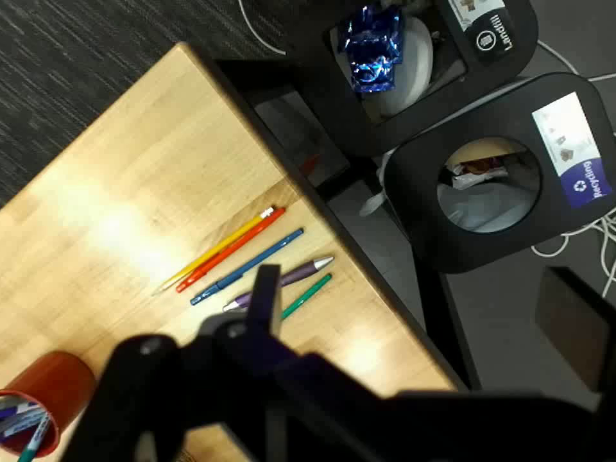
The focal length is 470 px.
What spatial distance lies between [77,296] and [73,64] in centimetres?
121.3

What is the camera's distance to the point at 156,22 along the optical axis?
4.636 feet

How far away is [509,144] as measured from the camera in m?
0.903

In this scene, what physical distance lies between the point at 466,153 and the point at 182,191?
62.5cm

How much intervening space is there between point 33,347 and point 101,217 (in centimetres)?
20.5

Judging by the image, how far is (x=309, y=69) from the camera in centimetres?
86.6

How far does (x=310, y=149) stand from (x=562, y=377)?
1.174m

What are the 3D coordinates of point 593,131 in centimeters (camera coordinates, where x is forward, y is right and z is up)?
(83.1, 51.5, 17.9)

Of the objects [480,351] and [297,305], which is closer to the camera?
[297,305]

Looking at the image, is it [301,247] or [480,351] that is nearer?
[301,247]

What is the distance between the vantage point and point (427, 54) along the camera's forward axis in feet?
2.974

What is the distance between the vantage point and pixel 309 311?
0.507 meters

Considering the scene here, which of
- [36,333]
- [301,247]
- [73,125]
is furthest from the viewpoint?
[73,125]

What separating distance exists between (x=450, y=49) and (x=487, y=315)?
3.335 ft

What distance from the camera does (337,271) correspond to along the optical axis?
1.599 feet

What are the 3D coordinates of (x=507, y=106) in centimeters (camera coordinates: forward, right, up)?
(83.7, 36.0, 22.4)

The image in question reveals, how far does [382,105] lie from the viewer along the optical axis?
99.7 cm

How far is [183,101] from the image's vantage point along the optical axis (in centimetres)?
45.1

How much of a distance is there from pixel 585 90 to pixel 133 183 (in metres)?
0.766

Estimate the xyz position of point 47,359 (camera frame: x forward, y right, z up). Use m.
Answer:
(0.565, -0.305, -0.151)

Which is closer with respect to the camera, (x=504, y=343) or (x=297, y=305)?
(x=297, y=305)

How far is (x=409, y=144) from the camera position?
887 millimetres

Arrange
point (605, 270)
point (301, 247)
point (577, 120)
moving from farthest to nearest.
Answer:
point (605, 270), point (577, 120), point (301, 247)
